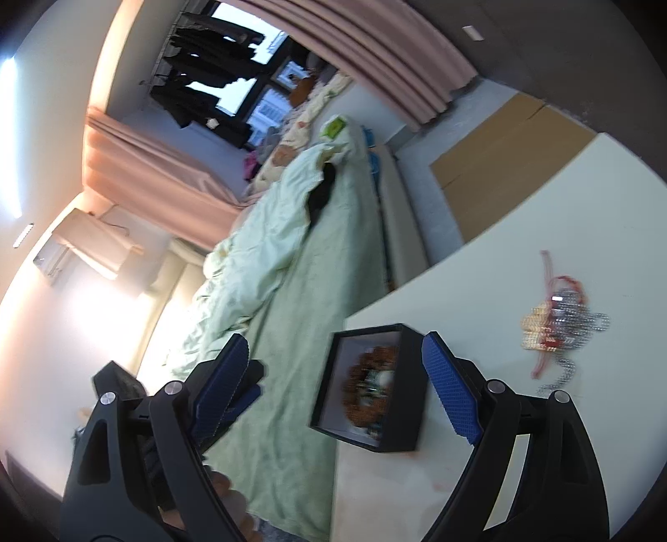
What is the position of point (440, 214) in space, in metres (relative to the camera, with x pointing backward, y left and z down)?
(-1.009, -0.450, -0.223)

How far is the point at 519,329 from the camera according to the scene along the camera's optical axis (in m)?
0.173

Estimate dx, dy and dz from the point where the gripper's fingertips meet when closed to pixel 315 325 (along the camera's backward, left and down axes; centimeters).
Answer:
(-34.2, 3.6, 7.3)

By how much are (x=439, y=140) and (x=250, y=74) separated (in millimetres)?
1557

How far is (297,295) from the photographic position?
0.623 m

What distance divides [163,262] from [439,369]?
2686mm

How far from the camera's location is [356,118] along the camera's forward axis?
4.861ft

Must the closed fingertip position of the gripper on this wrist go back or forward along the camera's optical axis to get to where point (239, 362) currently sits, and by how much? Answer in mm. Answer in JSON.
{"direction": "back", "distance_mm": 34}

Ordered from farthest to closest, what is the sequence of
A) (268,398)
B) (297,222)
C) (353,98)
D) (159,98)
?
(159,98), (353,98), (297,222), (268,398)

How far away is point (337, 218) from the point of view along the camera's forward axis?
2.189ft

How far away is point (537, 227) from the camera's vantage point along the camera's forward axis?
192 mm

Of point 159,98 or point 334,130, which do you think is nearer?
point 334,130

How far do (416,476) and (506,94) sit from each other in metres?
1.547

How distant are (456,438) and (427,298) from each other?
0.164 m

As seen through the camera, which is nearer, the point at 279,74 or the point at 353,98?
the point at 353,98

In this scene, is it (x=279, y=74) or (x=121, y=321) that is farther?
(x=279, y=74)

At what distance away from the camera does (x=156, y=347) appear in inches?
67.75

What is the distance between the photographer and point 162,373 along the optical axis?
1188 millimetres

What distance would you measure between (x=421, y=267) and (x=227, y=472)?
2.642 ft

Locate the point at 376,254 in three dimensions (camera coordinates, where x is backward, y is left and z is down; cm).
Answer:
(-59.2, -9.8, -2.9)

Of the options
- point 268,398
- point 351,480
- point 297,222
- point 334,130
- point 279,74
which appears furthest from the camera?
point 279,74

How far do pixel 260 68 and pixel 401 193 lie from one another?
5.809ft

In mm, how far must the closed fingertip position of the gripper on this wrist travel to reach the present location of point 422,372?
138

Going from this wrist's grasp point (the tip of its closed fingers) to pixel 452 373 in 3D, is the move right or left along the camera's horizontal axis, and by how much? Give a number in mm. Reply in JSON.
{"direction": "right", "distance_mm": 42}

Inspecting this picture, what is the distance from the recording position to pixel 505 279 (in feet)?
0.680

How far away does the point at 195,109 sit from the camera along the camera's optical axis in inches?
66.12

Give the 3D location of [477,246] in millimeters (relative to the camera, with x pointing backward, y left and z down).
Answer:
(-253, -159, -24)
